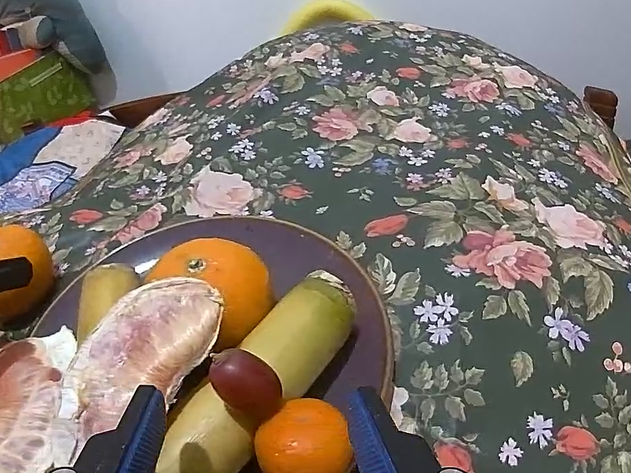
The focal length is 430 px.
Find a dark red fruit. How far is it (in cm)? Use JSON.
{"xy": [247, 382], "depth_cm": 13.6}
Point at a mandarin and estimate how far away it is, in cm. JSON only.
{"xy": [303, 444], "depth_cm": 13.2}
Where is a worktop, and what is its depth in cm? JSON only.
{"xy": [509, 167], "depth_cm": 28.3}
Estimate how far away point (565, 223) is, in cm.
23.4
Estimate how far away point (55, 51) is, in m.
1.350
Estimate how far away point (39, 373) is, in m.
0.197
